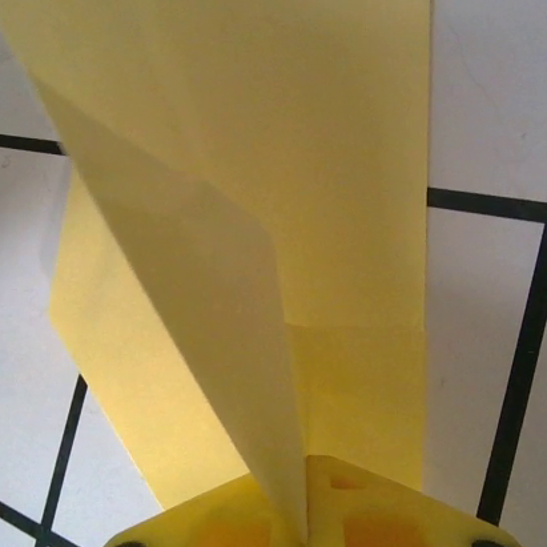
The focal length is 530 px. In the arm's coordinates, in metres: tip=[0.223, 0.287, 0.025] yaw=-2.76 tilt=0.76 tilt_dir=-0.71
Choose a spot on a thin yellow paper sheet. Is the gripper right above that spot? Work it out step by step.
Thin yellow paper sheet: at (238, 111)
Where the gripper would land: (333, 475)
Error right in the image ≈ -0.018 m
Error up in the image ≈ 0.082 m
Image right, in the arm's axes = (cos(yaw), sin(yaw)) = (cos(-2.76), sin(-2.76)) = (-0.928, -0.372)
Image up, in the arm's axes = (-sin(yaw), cos(yaw)) = (0.372, -0.928)
Move = error right × image right + error up × image up = -0.018 × (-0.928, -0.372) + 0.082 × (0.372, -0.928) = (0.047, -0.069) m
New position = tip + move = (0.223, 0.287) + (0.047, -0.069) = (0.270, 0.218) m
Length of the move = √(0.047² + (-0.069)²) = 0.083 m
Lined up (within 0.02 m)? 0.083 ≥ 0.02, so no
